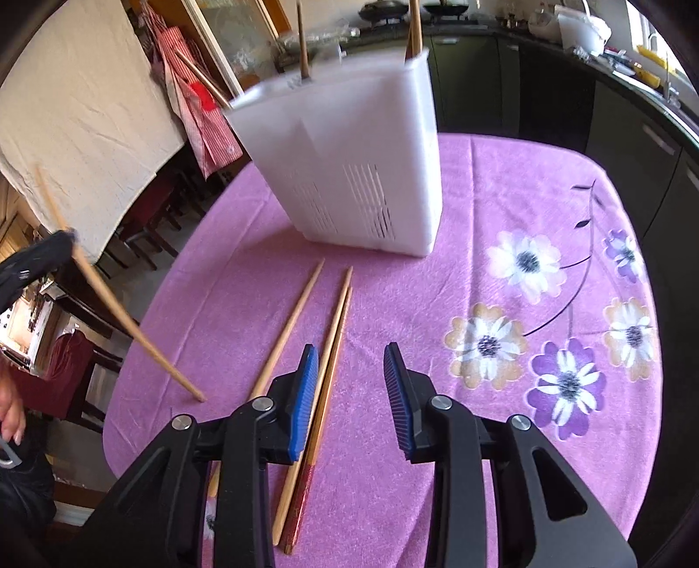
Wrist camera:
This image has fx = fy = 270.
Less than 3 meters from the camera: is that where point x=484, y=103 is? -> Yes.
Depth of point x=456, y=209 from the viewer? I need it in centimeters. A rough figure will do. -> 24 centimeters.
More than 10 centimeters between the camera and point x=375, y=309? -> Yes.
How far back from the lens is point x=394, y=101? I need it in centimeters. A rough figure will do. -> 11 centimeters.
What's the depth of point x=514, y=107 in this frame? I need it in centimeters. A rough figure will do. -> 103 centimeters.
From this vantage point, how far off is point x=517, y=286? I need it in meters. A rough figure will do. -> 0.18 meters.
